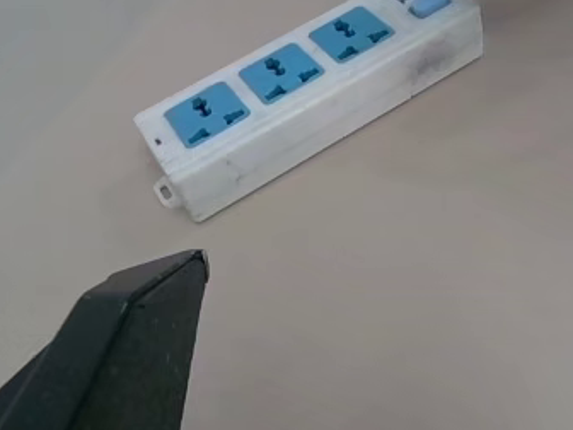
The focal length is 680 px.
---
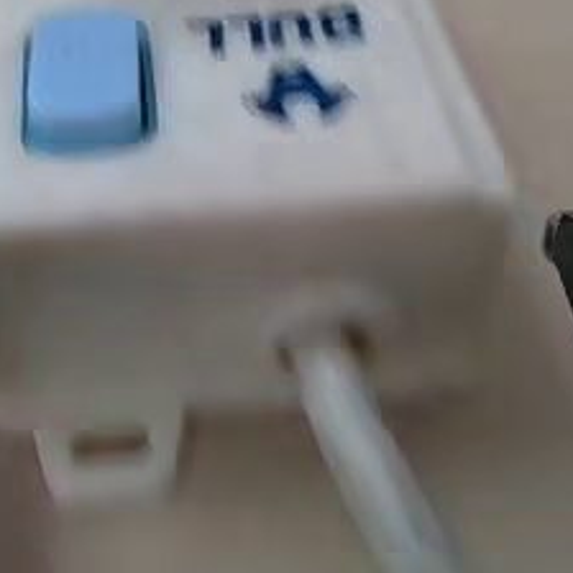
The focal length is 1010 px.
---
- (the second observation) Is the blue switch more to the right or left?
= left
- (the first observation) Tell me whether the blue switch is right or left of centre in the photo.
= right
